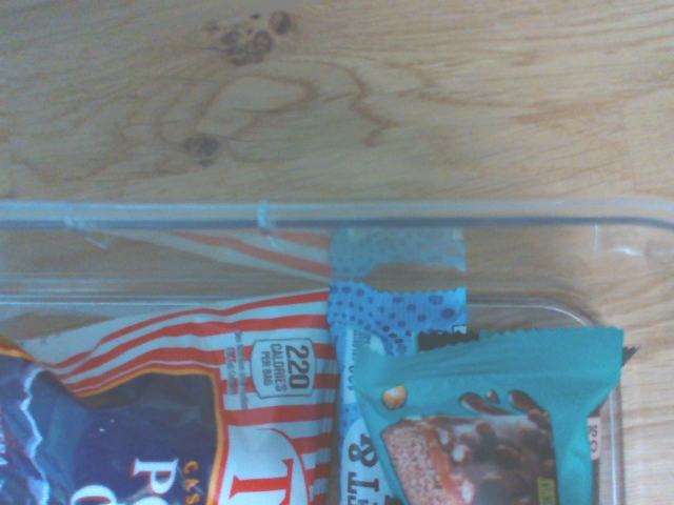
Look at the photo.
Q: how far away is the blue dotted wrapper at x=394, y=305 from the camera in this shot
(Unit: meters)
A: 0.196 m
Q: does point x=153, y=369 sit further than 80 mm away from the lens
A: Yes
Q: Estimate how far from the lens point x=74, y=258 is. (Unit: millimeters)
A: 218 mm
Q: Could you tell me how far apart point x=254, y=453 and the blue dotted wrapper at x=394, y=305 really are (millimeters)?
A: 60 mm
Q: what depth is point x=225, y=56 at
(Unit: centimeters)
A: 22.3 cm
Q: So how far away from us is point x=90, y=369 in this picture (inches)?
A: 6.7 in
